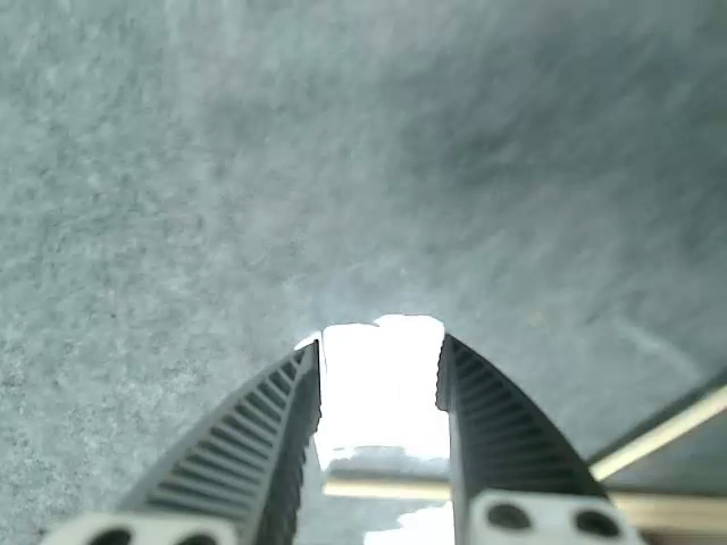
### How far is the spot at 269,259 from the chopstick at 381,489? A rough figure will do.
0.11 meters.

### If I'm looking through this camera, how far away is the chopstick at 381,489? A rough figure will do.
0.21 meters.

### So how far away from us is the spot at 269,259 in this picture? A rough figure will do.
0.21 meters.

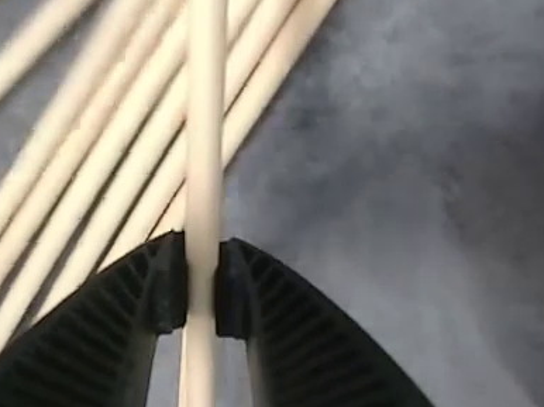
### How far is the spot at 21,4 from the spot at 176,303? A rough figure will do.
0.06 meters.

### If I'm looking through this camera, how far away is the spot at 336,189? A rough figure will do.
0.14 meters.

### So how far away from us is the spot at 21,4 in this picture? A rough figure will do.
0.12 meters.

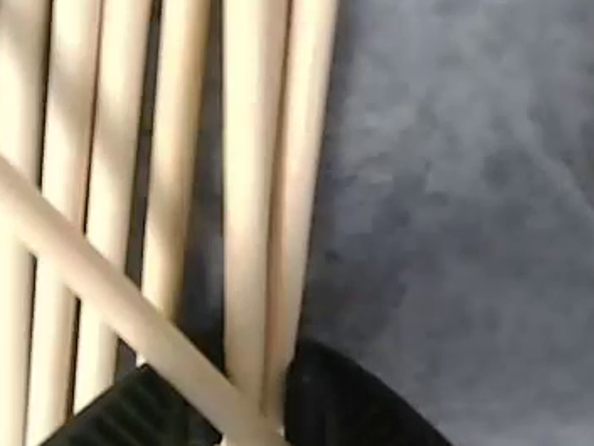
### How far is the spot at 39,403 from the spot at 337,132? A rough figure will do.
0.06 meters.

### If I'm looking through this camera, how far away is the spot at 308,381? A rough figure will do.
0.11 meters.

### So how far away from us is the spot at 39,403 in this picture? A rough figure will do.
0.12 meters.

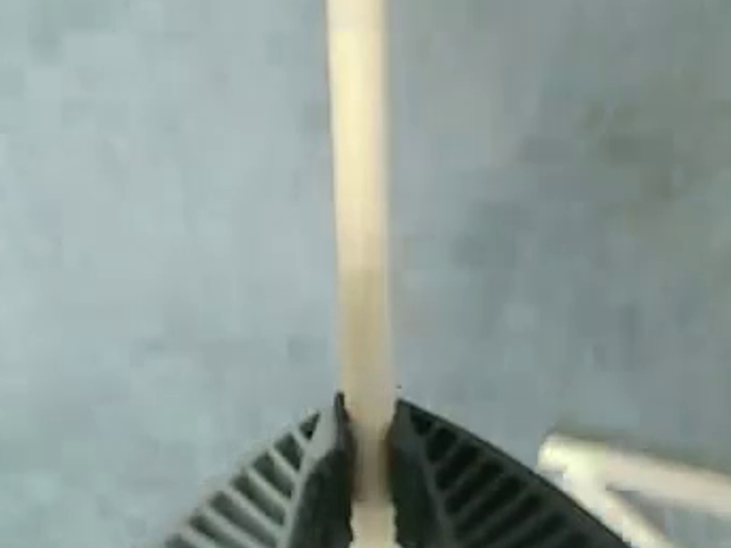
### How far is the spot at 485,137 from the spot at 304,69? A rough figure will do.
0.06 meters.

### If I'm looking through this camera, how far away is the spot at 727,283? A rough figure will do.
0.25 meters.

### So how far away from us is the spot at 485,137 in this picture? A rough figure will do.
0.27 meters.

